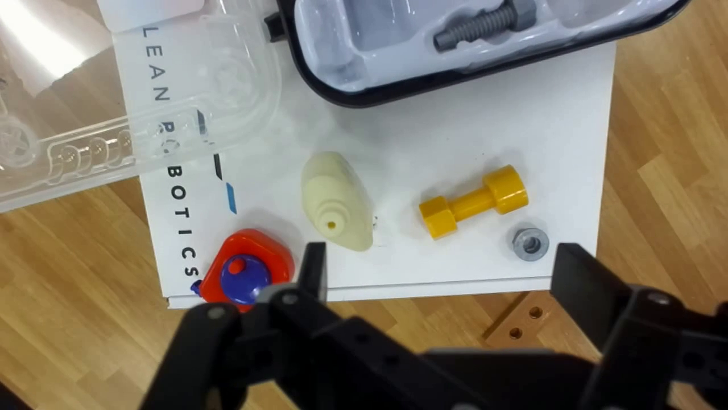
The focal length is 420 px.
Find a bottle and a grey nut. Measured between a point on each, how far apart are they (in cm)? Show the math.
Bottle: pixel (337, 208), depth ≈ 20.6 cm
Grey nut: pixel (532, 238), depth ≈ 30.0 cm
Gap in the image plane ≈ 13.6 cm
Depth gap = 30.0 - 20.6 = 9.4 cm
Total distance = √(gap in the image plane² + depth gap²) = √(13.6² + 9.4²) = 16.5 cm
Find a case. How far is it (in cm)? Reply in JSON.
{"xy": [367, 57], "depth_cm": 21.9}
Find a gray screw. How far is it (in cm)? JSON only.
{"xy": [514, 16], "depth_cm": 21.4}
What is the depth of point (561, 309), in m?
0.433
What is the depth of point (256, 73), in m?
0.265
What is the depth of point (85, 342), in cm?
44.3
